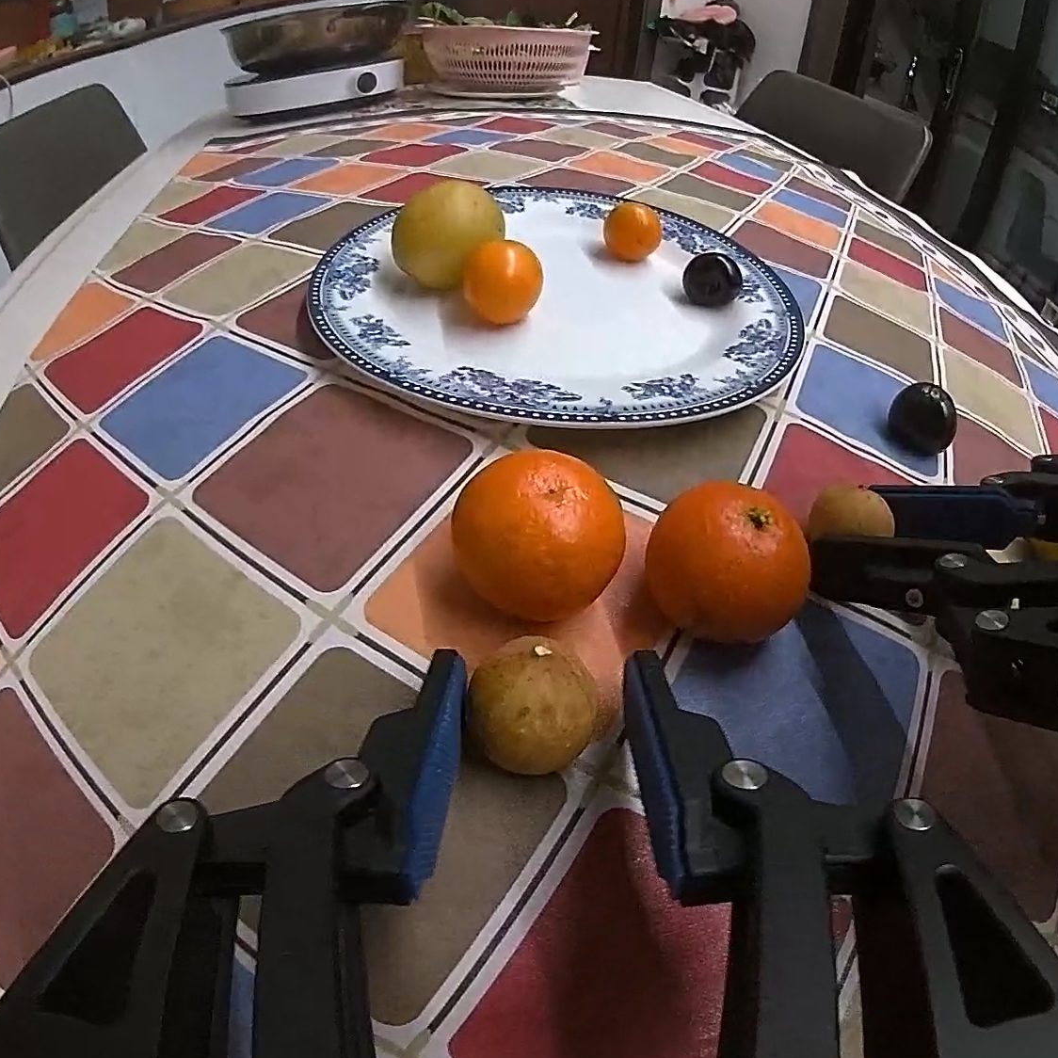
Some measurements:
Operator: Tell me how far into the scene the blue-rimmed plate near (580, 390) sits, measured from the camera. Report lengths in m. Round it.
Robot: 0.19 m
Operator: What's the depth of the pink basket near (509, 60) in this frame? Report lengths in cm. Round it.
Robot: 54 cm
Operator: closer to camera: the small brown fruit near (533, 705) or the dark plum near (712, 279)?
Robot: the small brown fruit
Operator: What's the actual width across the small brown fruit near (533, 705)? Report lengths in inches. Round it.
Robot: 1 in
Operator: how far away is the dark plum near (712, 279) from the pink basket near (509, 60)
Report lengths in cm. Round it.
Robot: 56 cm
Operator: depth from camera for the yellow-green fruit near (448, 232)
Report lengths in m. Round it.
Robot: 0.21 m
